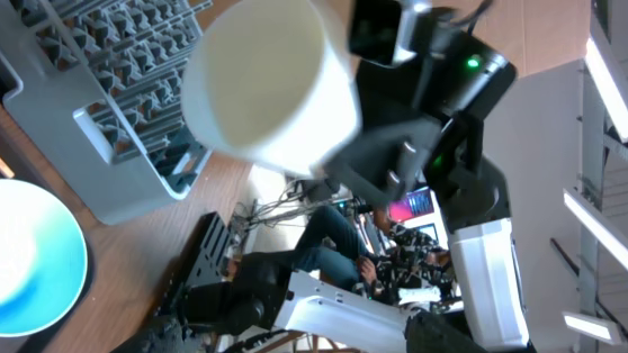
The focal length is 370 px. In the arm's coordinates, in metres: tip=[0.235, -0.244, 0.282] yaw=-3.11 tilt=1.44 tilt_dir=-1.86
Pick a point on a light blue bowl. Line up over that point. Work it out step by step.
Light blue bowl: at (7, 242)
Spot straight below the gripper: left of the picture
Offset right in the picture ≈ 0.053 m
Offset up in the picture ≈ 0.147 m
Picture right, in the arm's axes = (cos(yaw), sin(yaw)) = (cos(-3.11), sin(-3.11)) = (-1.000, -0.032)
Picture up, in the arm's axes = (-sin(yaw), cos(yaw)) = (0.032, -1.000)
Move = offset right · picture right + offset up · picture up = 0.053 · (-1.000, -0.032) + 0.147 · (0.032, -1.000) = (-0.048, -0.149) m
Target = tip + move = (0.235, -0.244) + (-0.048, -0.149) = (0.187, -0.393) m
Length of the move = √((-0.048)² + (-0.149)²) = 0.157 m
Lined up before moving (within 0.02 m)? 0.157 ≥ 0.02, so no
